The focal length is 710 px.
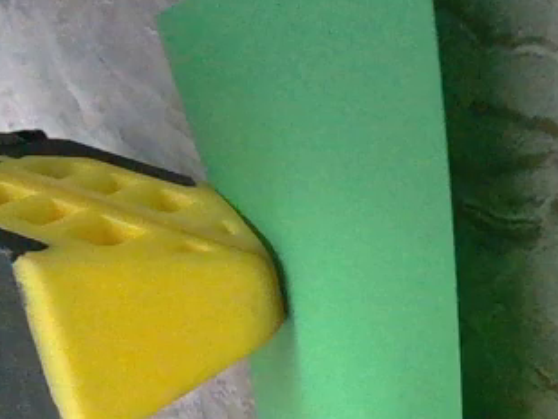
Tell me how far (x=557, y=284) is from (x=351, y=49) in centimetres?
3.3

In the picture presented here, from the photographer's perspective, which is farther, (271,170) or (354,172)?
(271,170)

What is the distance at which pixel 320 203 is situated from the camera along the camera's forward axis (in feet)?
0.313

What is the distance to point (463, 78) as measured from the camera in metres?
0.077

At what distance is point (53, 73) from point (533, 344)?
217 millimetres

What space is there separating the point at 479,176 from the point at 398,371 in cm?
2.6

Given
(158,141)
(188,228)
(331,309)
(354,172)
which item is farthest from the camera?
(158,141)

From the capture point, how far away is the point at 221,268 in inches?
4.63

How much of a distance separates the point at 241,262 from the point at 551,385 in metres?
0.057

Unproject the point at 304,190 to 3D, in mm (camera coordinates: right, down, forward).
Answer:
(4, -3, 100)

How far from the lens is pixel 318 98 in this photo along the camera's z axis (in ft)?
0.285

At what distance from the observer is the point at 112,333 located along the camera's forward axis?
0.113m

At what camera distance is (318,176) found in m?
0.094

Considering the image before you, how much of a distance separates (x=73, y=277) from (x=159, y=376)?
0.071 feet

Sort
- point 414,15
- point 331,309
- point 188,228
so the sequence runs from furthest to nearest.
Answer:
point 188,228
point 331,309
point 414,15

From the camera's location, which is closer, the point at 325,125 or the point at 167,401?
the point at 325,125

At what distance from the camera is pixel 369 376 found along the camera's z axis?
0.095m

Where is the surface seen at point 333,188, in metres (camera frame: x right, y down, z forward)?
(0.007, -0.003, 0.090)

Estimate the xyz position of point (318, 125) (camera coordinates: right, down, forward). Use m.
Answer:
(0.005, -0.010, 0.089)

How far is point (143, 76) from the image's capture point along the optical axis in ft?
0.569

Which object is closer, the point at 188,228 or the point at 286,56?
the point at 286,56

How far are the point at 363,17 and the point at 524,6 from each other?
1.6 cm

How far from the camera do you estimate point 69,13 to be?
21.5 cm
